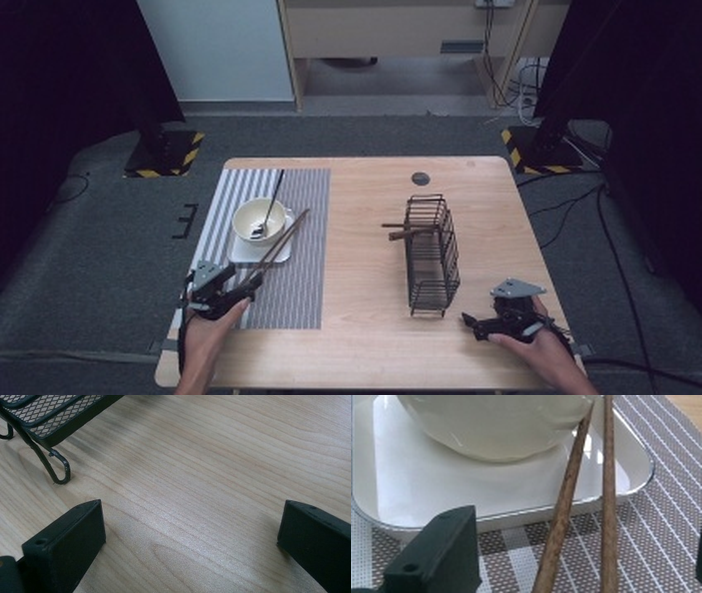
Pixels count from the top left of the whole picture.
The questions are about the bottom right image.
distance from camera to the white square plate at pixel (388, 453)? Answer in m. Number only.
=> 0.196
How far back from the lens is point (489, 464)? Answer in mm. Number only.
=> 197
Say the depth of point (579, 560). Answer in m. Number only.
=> 0.160
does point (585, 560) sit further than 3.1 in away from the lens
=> Yep
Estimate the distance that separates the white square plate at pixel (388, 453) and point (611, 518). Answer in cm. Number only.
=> 12.7
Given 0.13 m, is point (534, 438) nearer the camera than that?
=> Nope
